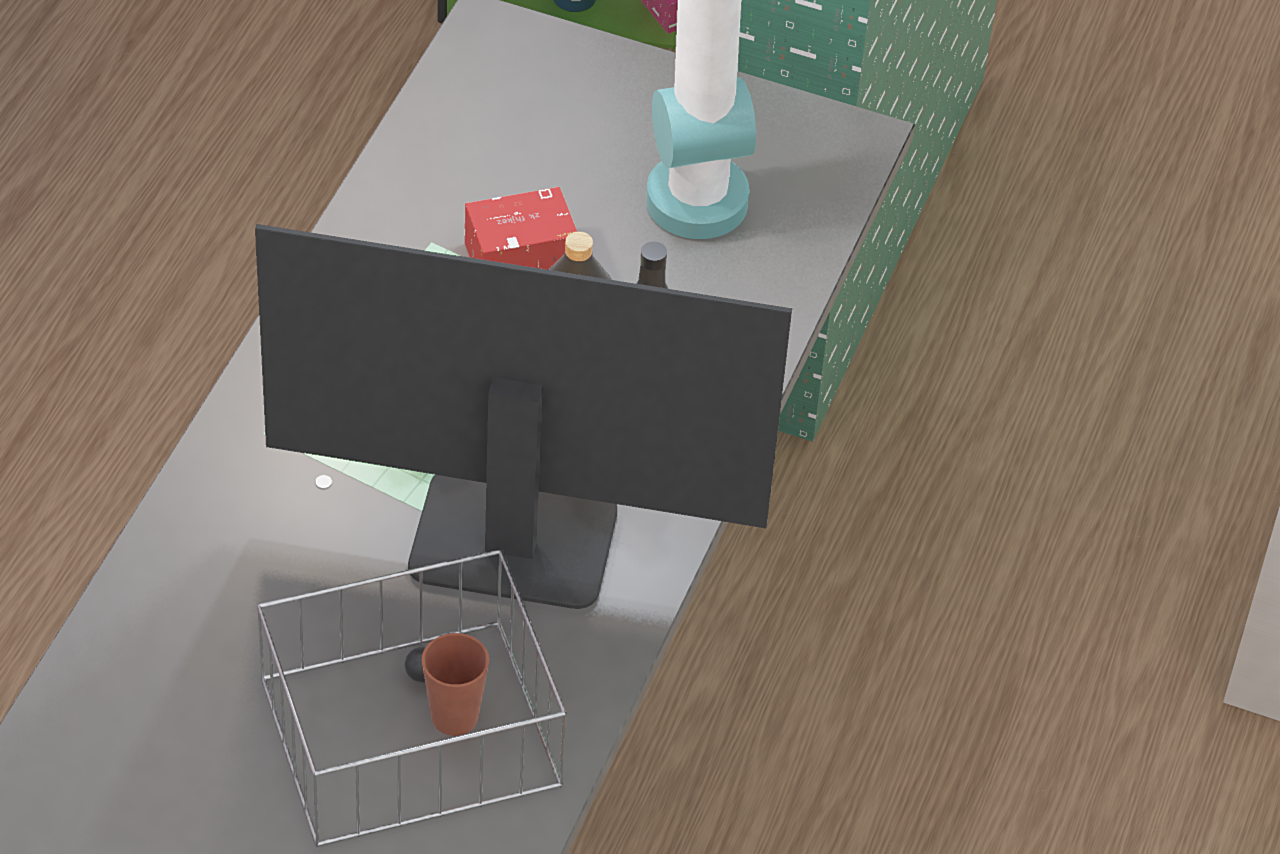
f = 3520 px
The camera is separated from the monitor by 3.8 m.
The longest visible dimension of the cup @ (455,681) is 0.1 m.
